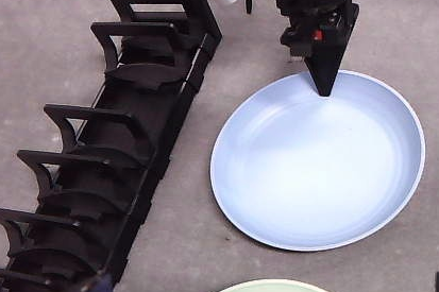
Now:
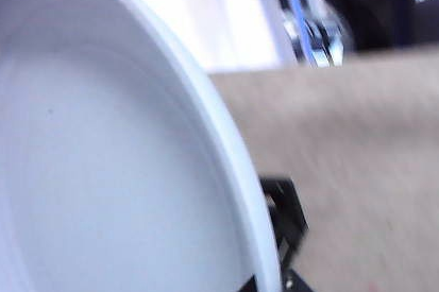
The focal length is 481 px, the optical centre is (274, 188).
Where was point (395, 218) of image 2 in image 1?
hidden
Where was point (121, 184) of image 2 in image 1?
out of view
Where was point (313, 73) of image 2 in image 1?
out of view
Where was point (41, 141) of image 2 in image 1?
out of view
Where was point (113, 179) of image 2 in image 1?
out of view
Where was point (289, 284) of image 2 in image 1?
on the gripper
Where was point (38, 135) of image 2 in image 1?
out of view
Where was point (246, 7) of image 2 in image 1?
out of view
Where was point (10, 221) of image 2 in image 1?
out of view
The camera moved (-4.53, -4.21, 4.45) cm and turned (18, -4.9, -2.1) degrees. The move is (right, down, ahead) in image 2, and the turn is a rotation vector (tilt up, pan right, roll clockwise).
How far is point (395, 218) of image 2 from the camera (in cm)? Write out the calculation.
In image 1: hidden, so can't triangulate
Estimated depth ≈ 54.6 cm
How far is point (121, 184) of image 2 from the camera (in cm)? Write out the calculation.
In image 1: out of view, so can't triangulate
Estimated depth ≈ 16.7 cm
